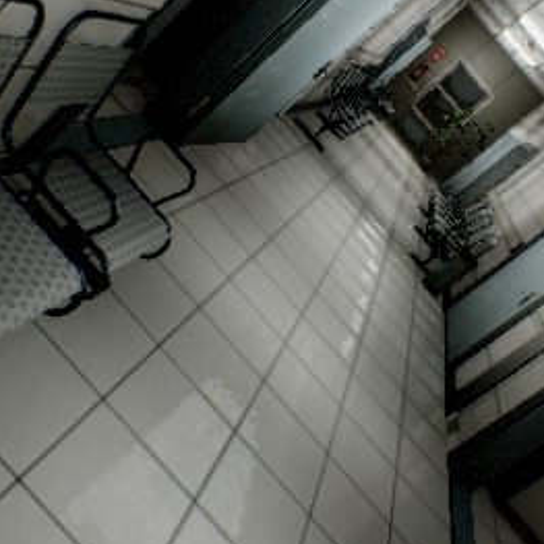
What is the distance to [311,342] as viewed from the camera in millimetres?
4224

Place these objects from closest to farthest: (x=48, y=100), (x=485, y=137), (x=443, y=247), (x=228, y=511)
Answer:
(x=48, y=100) → (x=228, y=511) → (x=443, y=247) → (x=485, y=137)

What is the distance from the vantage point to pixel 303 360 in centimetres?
397

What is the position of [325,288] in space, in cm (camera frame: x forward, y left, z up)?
(506, -43, -10)

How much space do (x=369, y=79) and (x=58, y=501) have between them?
1189 cm

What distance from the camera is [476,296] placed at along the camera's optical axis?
23.4 feet

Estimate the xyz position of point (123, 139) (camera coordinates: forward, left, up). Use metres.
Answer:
(3.94, 0.86, 0.80)

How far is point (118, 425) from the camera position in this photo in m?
2.49

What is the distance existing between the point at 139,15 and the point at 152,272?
4.21ft

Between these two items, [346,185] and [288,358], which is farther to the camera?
[346,185]

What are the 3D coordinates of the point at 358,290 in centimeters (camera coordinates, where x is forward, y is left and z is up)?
(566, -76, -14)

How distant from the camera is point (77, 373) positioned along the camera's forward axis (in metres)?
2.50

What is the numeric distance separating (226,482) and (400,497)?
1460 millimetres

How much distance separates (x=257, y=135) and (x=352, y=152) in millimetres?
3766

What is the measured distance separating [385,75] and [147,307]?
11282 millimetres

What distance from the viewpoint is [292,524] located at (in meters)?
2.90

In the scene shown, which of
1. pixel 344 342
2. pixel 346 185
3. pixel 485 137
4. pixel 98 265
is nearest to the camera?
pixel 98 265

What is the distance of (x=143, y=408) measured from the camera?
8.69ft

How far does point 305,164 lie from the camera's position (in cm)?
705

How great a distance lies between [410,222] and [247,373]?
6834mm

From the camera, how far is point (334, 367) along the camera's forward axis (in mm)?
4250

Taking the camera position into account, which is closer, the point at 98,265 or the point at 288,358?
the point at 98,265

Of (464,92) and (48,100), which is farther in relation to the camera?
(464,92)
